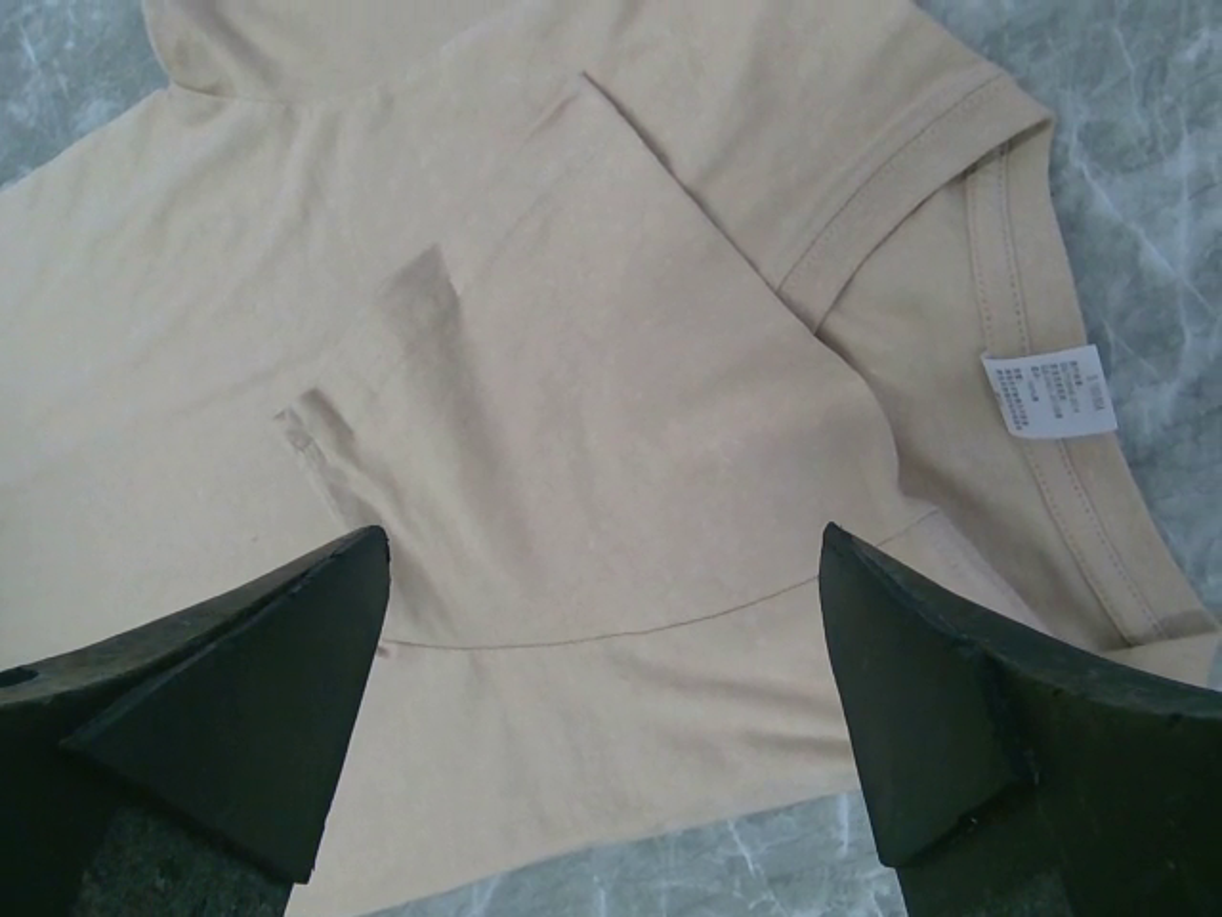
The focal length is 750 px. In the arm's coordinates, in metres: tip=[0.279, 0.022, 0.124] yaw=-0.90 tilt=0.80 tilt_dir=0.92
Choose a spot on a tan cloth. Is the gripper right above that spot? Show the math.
Tan cloth: at (527, 295)
Going straight down, the gripper lands at: (697, 473)
Gap right in the picture ≈ -0.061 m
Gap up in the picture ≈ 0.063 m
Picture right, in the arm's axes = (cos(yaw), sin(yaw)) = (cos(-0.90), sin(-0.90)) = (0.622, -0.783)
Picture up, in the arm's axes = (-sin(yaw), cos(yaw)) = (0.783, 0.622)
Move = gap right × picture right + gap up × picture up = -0.061 × (0.622, -0.783) + 0.063 × (0.783, 0.622) = (0.011, 0.087) m
Goal = tip + move = (0.279, 0.022) + (0.011, 0.087) = (0.290, 0.109) m
Length of the move = √(0.011² + 0.087²) = 0.088 m
Lined up (within 0.02 m)? 0.088 ≥ 0.02, so no
